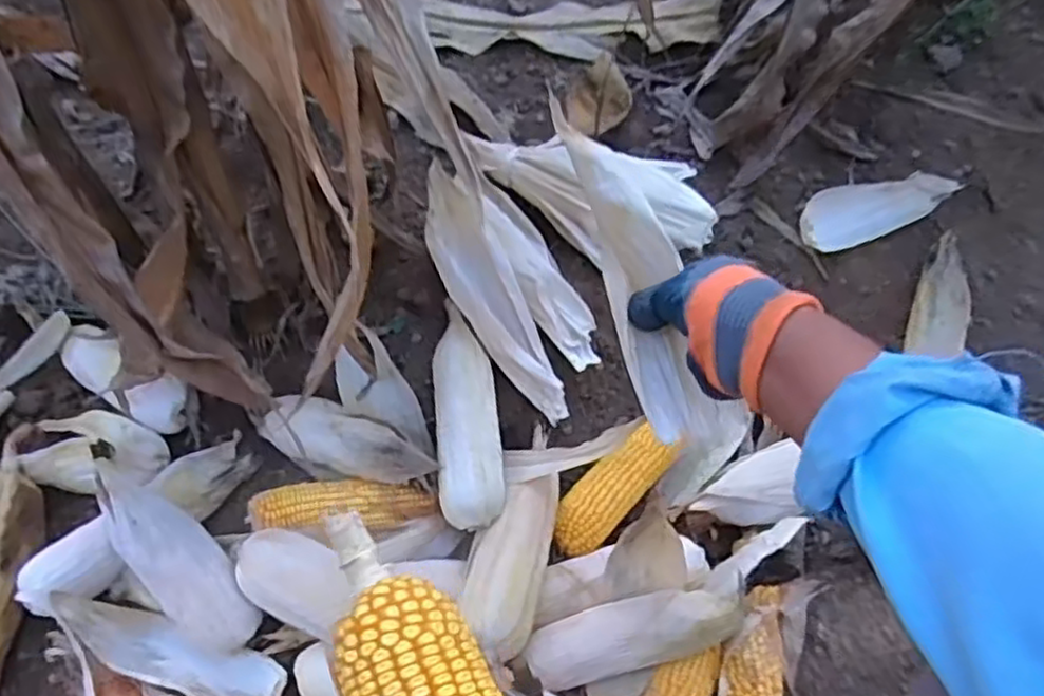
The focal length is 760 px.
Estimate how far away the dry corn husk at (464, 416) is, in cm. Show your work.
Endpoints: (453, 303), (464, 531)
Actual span ≈ 21.4 cm
Span in the image = sqrt((464 - 453)^2 + (531 - 303)^2) = 228 px
Distance = focal length * actual span / span in the image = 760 * 21.4 / 228 = 71.3 cm
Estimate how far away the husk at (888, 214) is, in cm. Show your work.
Endpoints: (798, 228), (963, 186)
Actual span ≈ 18.4 cm
Span in the image = sqrt((963 - 798)^2 + (228 - 186)^2) = 170 px
Distance = focal length * actual span / span in the image = 760 * 18.4 / 170 = 82.3 cm
